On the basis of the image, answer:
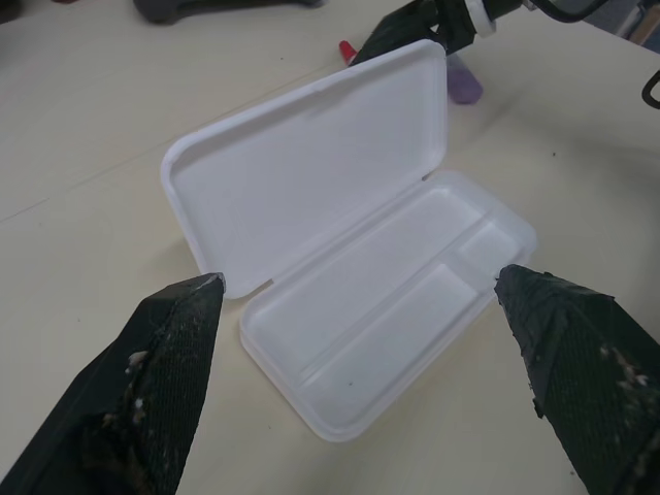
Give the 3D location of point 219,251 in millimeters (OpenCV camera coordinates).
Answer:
(-55, 0, 204)

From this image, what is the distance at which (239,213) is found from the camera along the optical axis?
0.673 feet

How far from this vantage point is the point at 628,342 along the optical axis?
0.064 meters

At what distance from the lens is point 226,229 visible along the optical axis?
203mm

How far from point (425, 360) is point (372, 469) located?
0.212 ft

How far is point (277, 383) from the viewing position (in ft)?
0.702

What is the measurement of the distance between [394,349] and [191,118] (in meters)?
0.243

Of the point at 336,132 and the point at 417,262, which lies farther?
the point at 417,262

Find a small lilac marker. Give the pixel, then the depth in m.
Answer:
(461, 84), 0.380 m

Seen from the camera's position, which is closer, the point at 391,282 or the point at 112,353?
the point at 112,353

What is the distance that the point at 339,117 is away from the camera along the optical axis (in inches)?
8.84

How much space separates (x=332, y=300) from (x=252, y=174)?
3.51 inches

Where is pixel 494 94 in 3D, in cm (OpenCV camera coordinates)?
(16.3, -15.5, 40.3)

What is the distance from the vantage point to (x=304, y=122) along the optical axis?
21.0 centimetres

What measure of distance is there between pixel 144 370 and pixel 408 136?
0.243 m

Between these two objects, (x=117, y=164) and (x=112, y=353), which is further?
(x=117, y=164)

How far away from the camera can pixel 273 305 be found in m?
0.237

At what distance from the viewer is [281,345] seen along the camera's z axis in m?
0.224
